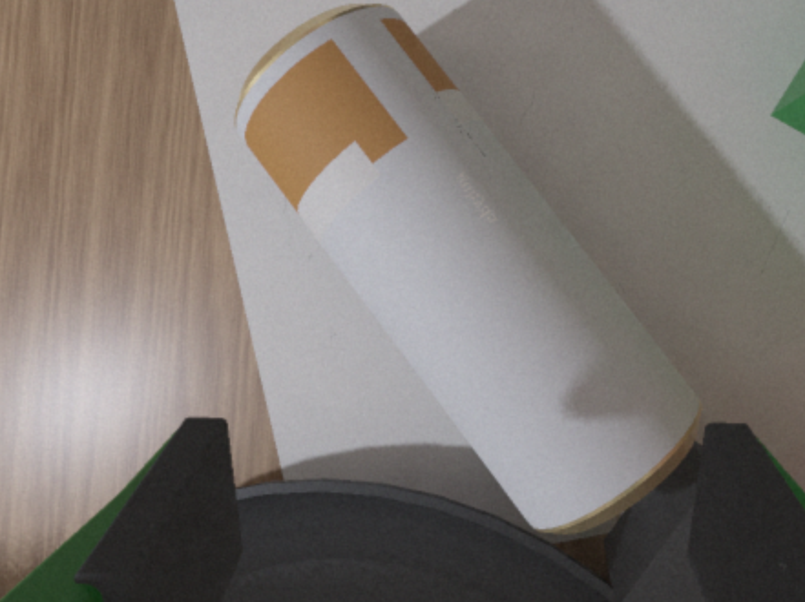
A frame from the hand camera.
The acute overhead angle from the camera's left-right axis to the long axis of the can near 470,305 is 52°.
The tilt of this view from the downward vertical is 12°.
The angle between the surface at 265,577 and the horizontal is 1°.
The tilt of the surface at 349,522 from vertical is 65°.
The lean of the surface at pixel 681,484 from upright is 0°.
